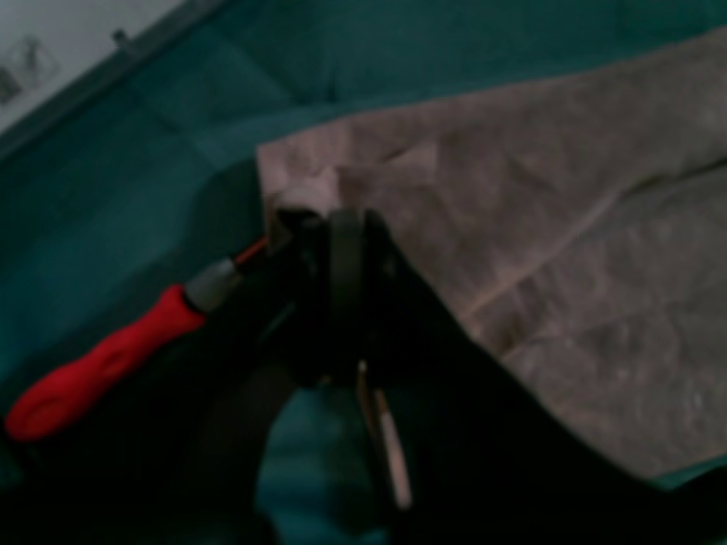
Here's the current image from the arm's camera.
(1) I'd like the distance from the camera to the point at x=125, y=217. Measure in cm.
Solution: The depth is 13.5 cm.
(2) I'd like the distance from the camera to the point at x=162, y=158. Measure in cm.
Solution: The depth is 13.1 cm.
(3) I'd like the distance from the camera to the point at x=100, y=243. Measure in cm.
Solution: The depth is 13.7 cm.
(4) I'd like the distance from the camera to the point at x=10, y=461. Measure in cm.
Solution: The depth is 14.1 cm.
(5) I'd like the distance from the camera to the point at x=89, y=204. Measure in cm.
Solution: The depth is 13.3 cm.
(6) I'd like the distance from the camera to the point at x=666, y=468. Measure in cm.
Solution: The depth is 16.8 cm.
